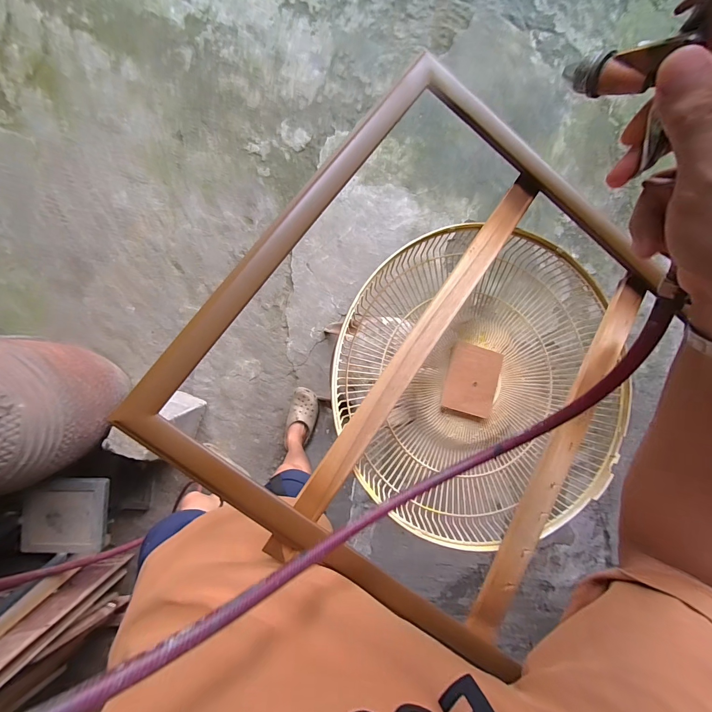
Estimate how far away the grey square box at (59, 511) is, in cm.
95.2
